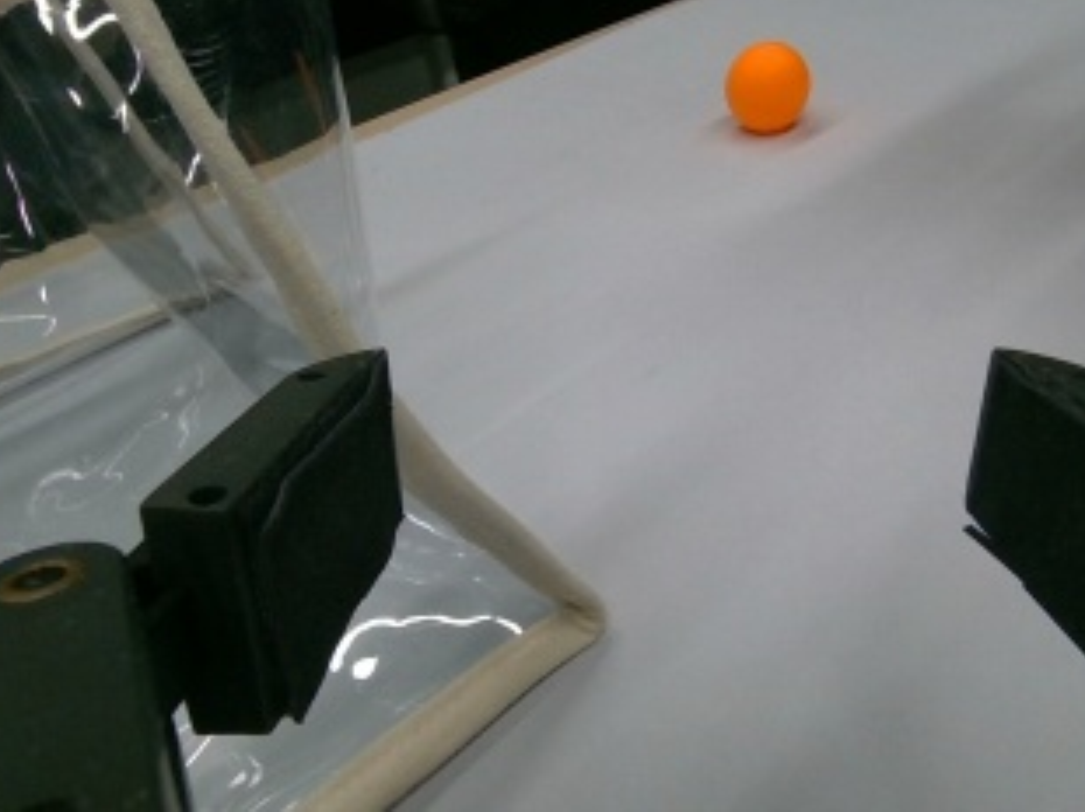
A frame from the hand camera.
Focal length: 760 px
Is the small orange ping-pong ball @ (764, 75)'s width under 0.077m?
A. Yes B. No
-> A
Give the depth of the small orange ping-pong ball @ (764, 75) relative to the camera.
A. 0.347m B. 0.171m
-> A
